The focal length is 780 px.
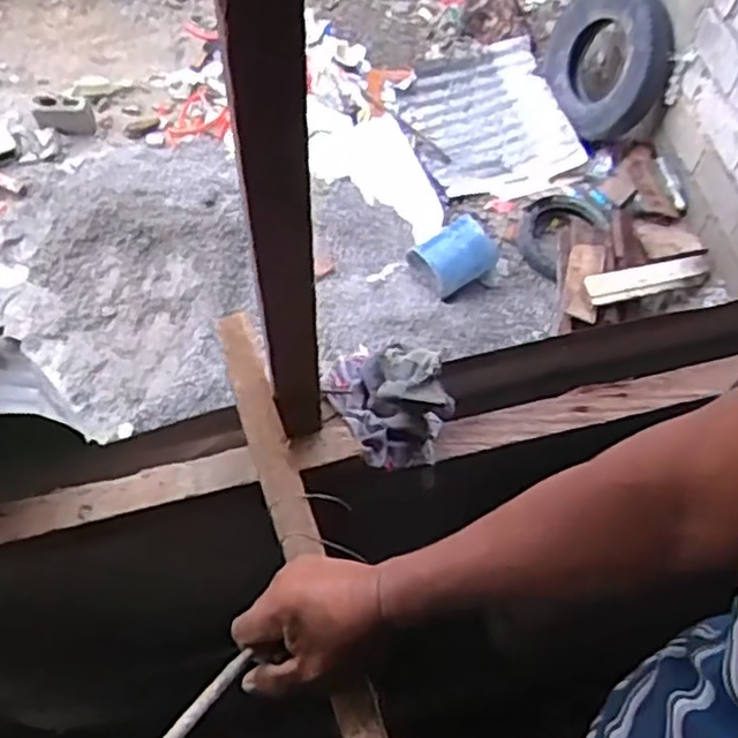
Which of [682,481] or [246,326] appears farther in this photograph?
[246,326]

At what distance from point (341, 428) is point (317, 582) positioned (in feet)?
0.811

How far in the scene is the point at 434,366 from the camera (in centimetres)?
82.3

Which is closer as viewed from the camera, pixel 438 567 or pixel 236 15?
pixel 236 15

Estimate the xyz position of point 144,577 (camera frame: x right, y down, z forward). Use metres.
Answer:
(-0.274, 0.255, 0.952)

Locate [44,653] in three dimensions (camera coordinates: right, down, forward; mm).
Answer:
(-494, 434, 1186)

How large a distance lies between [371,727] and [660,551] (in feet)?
0.847

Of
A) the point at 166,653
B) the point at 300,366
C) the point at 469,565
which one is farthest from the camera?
the point at 166,653

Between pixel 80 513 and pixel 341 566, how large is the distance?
0.942ft

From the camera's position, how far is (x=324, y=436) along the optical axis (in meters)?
0.792

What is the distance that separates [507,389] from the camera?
0.974 m

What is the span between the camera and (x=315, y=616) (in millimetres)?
557

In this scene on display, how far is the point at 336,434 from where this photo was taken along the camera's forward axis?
795 millimetres

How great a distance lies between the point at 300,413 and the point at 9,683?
83.8 cm

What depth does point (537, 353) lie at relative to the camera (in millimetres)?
941

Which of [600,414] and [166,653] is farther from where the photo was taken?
[166,653]

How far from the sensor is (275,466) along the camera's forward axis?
0.683 meters

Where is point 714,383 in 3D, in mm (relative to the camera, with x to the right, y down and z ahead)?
(401, 17, 895)

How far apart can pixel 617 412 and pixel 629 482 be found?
46.0 cm

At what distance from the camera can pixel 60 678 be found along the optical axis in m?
1.288

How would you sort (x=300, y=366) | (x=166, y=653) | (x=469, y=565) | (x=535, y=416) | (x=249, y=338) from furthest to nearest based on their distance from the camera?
(x=166, y=653) → (x=535, y=416) → (x=249, y=338) → (x=300, y=366) → (x=469, y=565)

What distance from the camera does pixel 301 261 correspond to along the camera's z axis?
0.569m

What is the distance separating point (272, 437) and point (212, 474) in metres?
0.106
